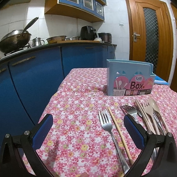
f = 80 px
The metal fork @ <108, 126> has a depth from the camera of 162 mm.
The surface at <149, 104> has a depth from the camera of 203 mm.
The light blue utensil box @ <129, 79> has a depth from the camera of 239 mm.
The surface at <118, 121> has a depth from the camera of 171 mm.
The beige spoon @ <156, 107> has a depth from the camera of 183 mm.
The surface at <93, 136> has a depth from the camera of 145 mm.
